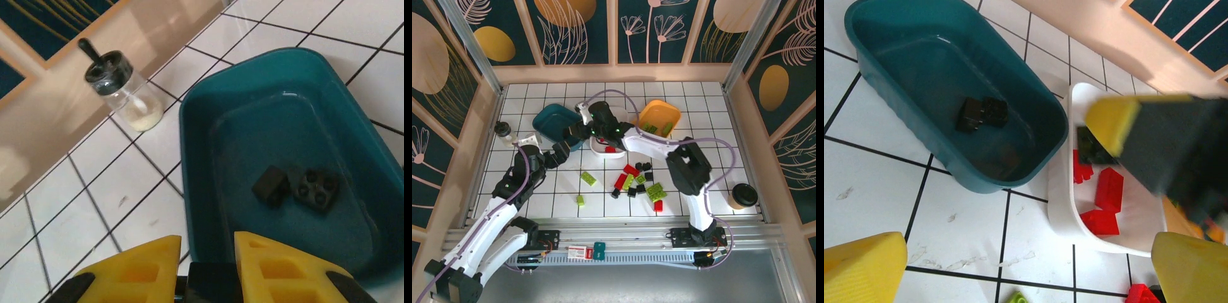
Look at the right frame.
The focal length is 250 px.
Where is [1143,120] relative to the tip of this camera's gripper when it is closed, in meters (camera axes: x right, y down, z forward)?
(0.063, -0.052, 0.042)

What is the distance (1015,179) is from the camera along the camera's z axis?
29.2cm

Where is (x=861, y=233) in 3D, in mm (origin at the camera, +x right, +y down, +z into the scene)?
(-143, 71, 215)

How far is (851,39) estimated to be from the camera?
21.8 cm

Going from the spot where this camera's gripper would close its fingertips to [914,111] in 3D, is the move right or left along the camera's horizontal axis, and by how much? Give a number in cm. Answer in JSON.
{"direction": "left", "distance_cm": 9.8}

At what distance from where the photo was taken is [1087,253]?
12.90 inches

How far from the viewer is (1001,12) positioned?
463 mm

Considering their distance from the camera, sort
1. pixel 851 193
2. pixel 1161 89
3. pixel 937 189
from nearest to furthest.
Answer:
pixel 851 193 → pixel 937 189 → pixel 1161 89

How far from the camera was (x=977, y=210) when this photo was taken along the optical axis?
0.910 ft

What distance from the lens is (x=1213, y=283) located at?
66 millimetres

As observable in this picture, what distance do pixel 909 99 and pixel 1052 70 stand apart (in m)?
0.306

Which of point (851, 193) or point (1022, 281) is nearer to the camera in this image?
point (851, 193)

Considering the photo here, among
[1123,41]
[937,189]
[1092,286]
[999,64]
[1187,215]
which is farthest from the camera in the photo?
[1123,41]

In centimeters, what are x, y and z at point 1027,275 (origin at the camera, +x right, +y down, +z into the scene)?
(0.3, 13.5, 27.5)

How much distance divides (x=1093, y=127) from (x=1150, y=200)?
0.254m

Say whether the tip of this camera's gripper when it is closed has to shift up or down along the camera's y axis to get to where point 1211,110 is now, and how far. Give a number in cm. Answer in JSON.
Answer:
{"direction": "up", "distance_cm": 5.5}

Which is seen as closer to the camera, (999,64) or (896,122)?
(896,122)

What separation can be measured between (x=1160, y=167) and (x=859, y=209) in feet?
0.798

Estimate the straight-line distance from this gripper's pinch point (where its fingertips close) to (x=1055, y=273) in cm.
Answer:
22.8

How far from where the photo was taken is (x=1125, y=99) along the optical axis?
146 mm

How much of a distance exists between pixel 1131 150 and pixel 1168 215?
29.0cm

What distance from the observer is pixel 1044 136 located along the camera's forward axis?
0.343 m

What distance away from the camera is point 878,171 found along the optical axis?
244mm

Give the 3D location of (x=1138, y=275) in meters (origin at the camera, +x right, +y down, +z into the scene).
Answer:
(0.165, 0.176, 0.357)

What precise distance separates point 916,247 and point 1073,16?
0.520m

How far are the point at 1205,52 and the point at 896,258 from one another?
727 mm
